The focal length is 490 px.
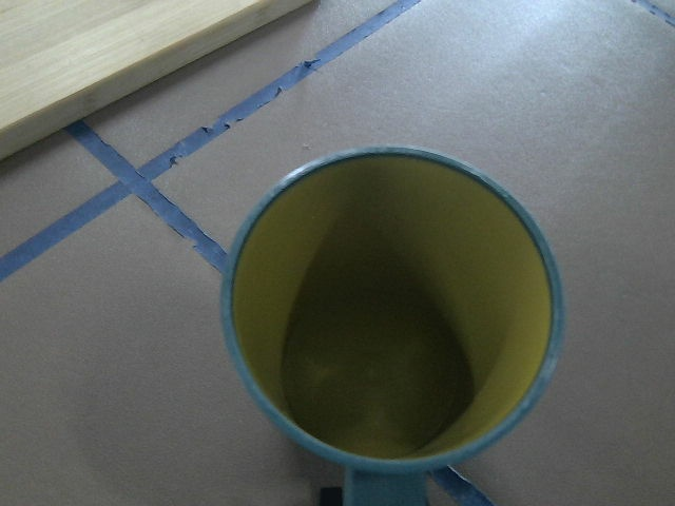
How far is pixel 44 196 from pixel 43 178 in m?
0.010

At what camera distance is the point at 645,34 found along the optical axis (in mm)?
370

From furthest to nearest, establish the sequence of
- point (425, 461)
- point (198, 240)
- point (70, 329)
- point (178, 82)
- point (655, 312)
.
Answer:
point (178, 82) → point (655, 312) → point (198, 240) → point (70, 329) → point (425, 461)

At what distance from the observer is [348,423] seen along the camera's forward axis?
0.193 meters

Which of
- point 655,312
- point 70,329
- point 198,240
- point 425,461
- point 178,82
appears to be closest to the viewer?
point 425,461

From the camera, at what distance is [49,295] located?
205mm

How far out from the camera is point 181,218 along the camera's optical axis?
233mm

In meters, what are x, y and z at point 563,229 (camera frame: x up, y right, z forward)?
(0.014, 0.123, 0.266)

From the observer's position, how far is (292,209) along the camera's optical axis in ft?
0.420

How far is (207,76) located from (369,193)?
0.602 feet

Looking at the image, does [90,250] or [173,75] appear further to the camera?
[173,75]

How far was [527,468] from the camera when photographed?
0.667 ft

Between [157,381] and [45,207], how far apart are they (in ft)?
0.325

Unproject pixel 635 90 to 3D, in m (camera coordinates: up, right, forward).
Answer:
(0.114, 0.204, 0.334)

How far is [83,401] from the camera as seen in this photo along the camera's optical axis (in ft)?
0.620

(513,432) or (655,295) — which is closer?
(513,432)

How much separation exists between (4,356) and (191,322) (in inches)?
2.81

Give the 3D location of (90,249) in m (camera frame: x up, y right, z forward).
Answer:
(0.003, -0.110, 0.218)

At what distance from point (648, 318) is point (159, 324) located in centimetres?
23.6

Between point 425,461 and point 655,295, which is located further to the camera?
point 655,295

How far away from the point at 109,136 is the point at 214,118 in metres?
0.054

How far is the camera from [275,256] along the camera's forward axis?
13.6cm

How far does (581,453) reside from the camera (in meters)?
0.210
